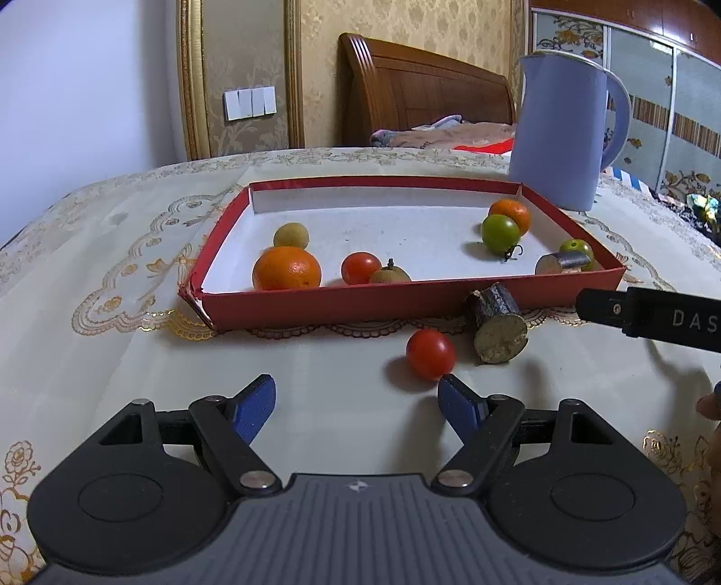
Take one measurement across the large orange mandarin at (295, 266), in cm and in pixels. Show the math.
Physical size ~ 4.2 cm
Edge pixels: (253, 269), (319, 265)
Size in pixels = sqrt((319 - 253)**2 + (269 - 265)**2) = 66 px
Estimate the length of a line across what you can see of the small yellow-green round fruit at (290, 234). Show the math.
Physical size ~ 2.8 cm
Edge pixels: (275, 233), (308, 236)
Size in pixels = sqrt((308 - 275)**2 + (236 - 233)**2) = 33 px
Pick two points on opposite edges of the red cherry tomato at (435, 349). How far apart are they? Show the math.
Physical size ~ 2.4 cm
Edge pixels: (411, 365), (450, 341)
Size in pixels = sqrt((450 - 411)**2 + (365 - 341)**2) = 46 px
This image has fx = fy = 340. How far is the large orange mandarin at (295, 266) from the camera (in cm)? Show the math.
Distance = focal length * physical size / size in pixels = 340 * 4.2 / 66 = 21.6 cm
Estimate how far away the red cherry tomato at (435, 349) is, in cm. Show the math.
Distance = focal length * physical size / size in pixels = 340 * 2.4 / 46 = 17.7 cm
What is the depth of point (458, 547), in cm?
4.1
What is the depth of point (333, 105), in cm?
111.9
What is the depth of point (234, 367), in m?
0.178
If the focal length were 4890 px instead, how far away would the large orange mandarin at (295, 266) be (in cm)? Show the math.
Distance = focal length * physical size / size in pixels = 4890 * 4.2 / 66 = 311.2 cm
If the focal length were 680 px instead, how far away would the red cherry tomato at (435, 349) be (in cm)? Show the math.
Distance = focal length * physical size / size in pixels = 680 * 2.4 / 46 = 35.5 cm
